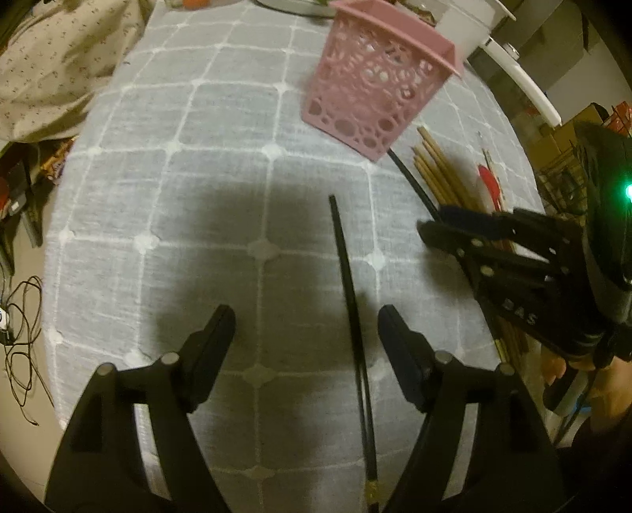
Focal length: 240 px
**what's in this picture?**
A black stick lies on a grey checked tablecloth between two black gripper fingers, with a pink perforated basket and a bundle of sticks further back.

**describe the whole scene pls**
The view looks down on a table covered with a grey cloth with a white grid pattern, where a thin black stick lies between two black gripper jaws. A pink basket with cut-out holes sits near the far edge, and another black gripper with a green light is on the right beside a bunch of light-coloured sticks. Some loose cables are visible on the floor at the left.

**How far is the black chopstick near 350,292 from where the picture was taken?**
5.5 inches

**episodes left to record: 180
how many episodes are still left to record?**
There are 180 episodes left to record.

